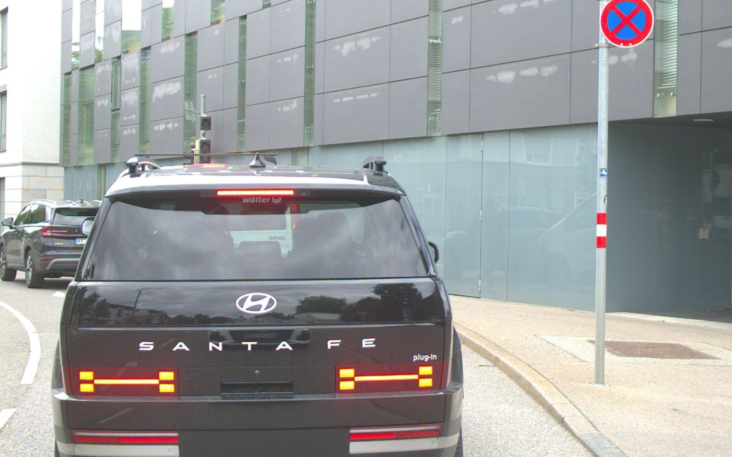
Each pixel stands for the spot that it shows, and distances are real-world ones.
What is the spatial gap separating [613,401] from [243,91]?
24.5m

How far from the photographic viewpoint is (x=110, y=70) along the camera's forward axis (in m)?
44.9

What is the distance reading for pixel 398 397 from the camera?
18.9 feet

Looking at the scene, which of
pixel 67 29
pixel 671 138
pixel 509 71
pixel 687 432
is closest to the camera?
pixel 687 432

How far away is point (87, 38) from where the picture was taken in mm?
48052

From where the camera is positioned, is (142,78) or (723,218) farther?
(142,78)

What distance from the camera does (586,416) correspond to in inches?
388

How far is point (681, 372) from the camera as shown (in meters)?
12.4

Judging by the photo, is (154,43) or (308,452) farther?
(154,43)

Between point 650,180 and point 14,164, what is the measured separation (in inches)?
1659

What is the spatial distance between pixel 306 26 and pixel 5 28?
35.2 metres

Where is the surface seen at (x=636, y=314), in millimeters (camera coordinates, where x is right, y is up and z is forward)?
(3967, -1254, 20721)

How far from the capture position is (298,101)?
31.2m

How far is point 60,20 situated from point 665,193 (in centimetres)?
3868

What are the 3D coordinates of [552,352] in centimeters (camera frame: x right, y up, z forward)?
(182, -120, 1380)

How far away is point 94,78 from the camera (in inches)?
1853

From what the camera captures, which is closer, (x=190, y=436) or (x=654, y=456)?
(x=190, y=436)

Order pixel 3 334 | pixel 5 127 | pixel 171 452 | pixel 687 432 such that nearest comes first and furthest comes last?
pixel 171 452
pixel 687 432
pixel 3 334
pixel 5 127

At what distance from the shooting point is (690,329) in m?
18.0

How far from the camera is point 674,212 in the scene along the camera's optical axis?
2103 cm

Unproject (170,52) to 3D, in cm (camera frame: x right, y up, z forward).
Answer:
(-544, 488, 3932)

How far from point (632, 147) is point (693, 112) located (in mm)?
2085

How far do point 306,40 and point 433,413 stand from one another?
82.4ft
